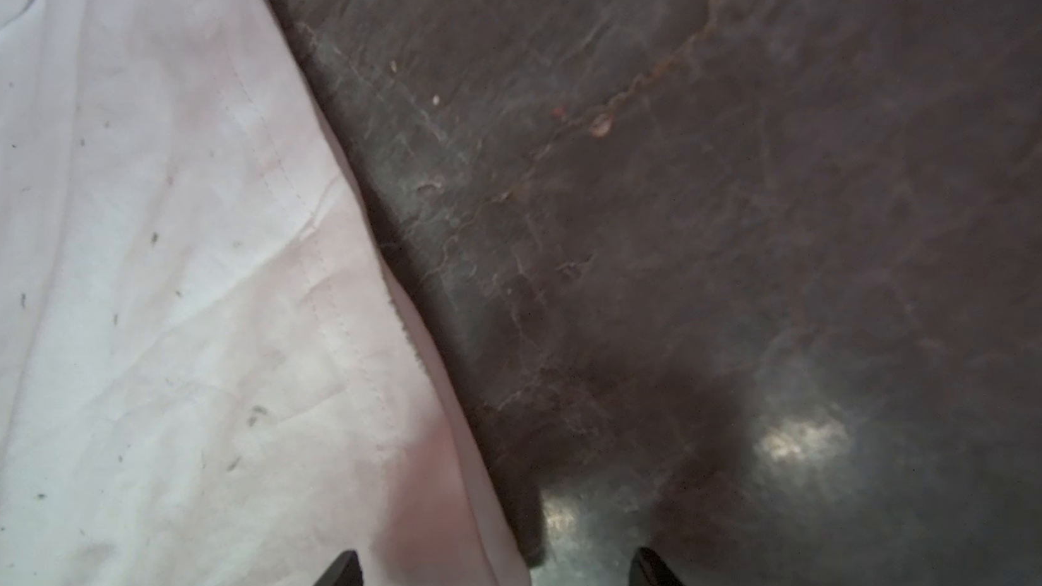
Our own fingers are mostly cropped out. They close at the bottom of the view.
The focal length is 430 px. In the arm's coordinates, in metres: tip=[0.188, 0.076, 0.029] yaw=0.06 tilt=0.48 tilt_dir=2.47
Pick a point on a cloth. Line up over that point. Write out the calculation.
Cloth: pixel (176, 412)
Spot straight below the gripper: (510, 531)
Gap right in the picture ≈ -0.117 m
Gap up in the picture ≈ 0.018 m
Picture right, in the arm's axes = (cos(yaw), sin(yaw)) = (cos(0.06), sin(0.06)) = (0.998, 0.060)
Picture up, in the arm's axes = (-sin(yaw), cos(yaw)) = (-0.060, 0.998)
Move = gap right * picture right + gap up * picture up = -0.117 * (0.998, 0.060) + 0.018 * (-0.060, 0.998) = (-0.118, 0.011) m
Goal = tip + move = (0.188, 0.076) + (-0.118, 0.011) = (0.070, 0.087) m
Distance to move = sqrt((-0.118)^2 + 0.011^2) = 0.119 m
Lined up before moving (within 0.02 m)? 0.119 >= 0.02, so no
